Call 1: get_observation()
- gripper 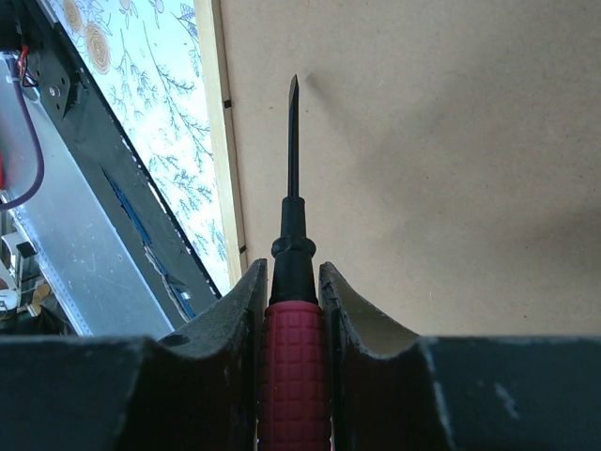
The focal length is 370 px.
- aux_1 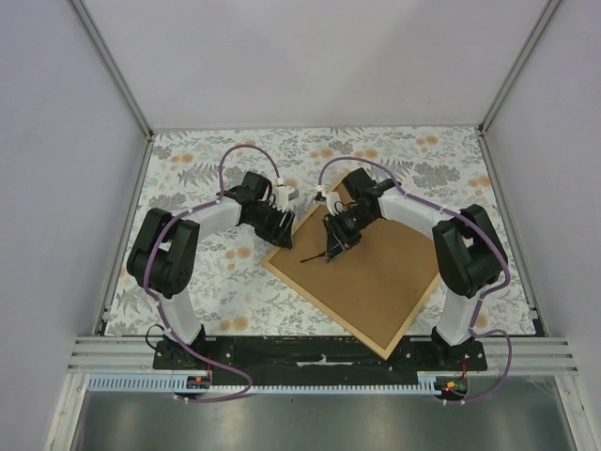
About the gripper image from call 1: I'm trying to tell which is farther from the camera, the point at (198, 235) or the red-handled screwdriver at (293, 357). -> The point at (198, 235).
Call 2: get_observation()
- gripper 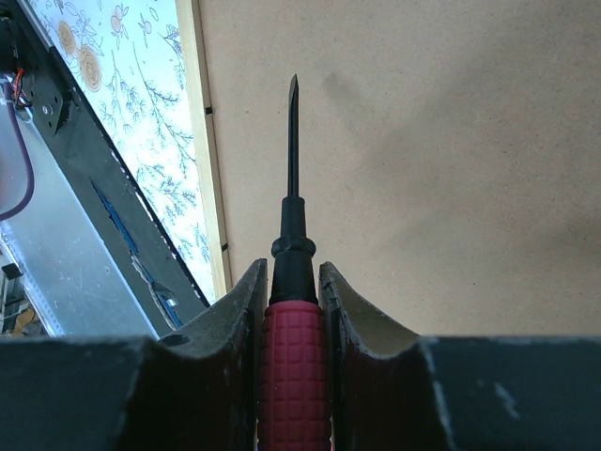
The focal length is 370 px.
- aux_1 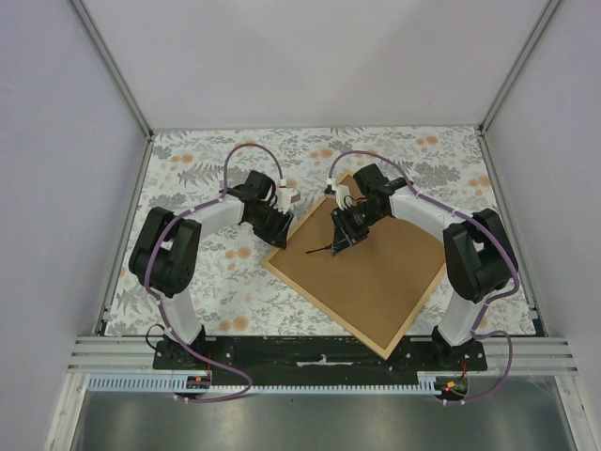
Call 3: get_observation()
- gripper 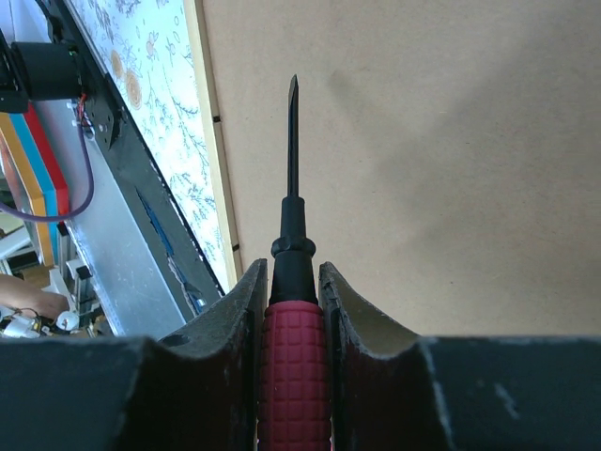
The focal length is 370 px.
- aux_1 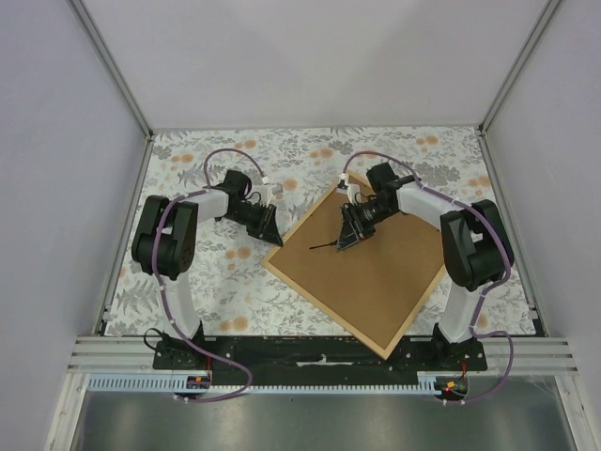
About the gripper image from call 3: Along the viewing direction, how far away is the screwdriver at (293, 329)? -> 10.7 cm.
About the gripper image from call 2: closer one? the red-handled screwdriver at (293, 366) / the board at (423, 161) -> The red-handled screwdriver.
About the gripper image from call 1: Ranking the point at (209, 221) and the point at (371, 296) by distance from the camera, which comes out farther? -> The point at (209, 221).
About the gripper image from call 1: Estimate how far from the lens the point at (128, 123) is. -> 31.6 cm.
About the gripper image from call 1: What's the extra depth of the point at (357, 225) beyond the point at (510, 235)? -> 4.6 cm.
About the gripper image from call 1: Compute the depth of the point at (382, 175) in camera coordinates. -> 17.1 cm.
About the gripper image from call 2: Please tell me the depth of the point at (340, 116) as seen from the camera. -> 18.5 cm.
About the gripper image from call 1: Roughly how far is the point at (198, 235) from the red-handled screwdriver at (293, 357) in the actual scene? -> 22.5 cm.
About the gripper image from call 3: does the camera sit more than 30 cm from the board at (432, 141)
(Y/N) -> N.
